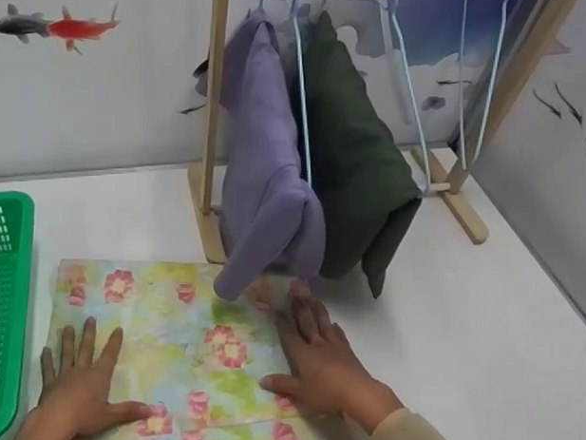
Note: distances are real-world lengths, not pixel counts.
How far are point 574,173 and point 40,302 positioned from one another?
819 millimetres

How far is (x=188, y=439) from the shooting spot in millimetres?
579

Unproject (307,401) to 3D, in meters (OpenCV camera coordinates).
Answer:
(0.013, 0.206, 0.607)

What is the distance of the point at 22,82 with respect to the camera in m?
0.73

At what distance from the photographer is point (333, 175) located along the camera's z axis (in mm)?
696

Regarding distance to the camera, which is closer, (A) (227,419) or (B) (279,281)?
(A) (227,419)

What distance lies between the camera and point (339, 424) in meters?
0.63

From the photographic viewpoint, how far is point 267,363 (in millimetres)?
672

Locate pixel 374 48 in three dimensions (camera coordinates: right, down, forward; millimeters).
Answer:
(132, -287, 889)

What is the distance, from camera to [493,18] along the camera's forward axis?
912mm

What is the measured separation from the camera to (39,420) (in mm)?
467

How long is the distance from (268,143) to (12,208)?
370mm

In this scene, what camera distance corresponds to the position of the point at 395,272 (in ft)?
2.73

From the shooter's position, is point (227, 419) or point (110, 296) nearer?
point (227, 419)

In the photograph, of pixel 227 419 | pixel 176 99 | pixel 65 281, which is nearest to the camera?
pixel 227 419

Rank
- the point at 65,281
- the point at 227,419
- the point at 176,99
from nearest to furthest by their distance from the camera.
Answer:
the point at 227,419 → the point at 65,281 → the point at 176,99

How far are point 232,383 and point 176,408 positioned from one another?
0.08 meters

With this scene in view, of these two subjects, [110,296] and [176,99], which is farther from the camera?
[176,99]

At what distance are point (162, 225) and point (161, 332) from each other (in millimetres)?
197

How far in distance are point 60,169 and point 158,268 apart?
31.9 cm

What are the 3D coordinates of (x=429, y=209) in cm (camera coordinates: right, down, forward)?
(22.2, -1.8, 93.1)

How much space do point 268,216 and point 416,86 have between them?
1.743 feet

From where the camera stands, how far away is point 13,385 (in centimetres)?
48.6
